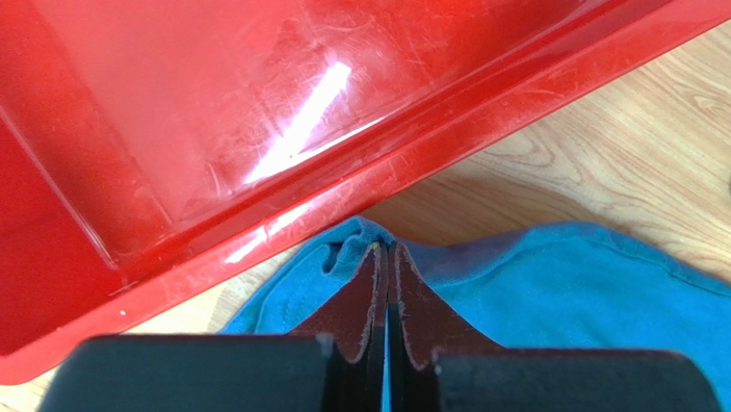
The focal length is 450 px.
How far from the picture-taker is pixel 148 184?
0.244 meters

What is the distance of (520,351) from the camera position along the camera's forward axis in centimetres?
3.2

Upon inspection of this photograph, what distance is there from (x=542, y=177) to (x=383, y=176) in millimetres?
109

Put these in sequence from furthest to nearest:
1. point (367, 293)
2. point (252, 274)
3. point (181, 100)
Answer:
point (252, 274), point (181, 100), point (367, 293)

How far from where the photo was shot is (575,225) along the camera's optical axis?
0.218 m

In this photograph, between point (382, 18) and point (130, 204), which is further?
point (130, 204)

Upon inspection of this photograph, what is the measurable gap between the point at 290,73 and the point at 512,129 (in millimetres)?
122

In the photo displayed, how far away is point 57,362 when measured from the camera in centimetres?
18.7

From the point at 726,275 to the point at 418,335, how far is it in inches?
9.12

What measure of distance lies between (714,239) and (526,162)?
10.5 centimetres

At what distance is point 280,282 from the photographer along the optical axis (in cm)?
24.4

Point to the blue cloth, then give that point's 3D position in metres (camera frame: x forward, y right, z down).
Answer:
(619, 300), at (0.226, 0.132, 0.049)

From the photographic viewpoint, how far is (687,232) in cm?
21.8

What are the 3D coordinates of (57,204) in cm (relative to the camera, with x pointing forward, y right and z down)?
(24.6, -16.3, -0.1)

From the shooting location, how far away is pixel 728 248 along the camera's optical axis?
0.218 metres

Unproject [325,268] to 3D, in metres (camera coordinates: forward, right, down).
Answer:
(0.237, -0.020, 0.033)

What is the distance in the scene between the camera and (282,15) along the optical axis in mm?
215
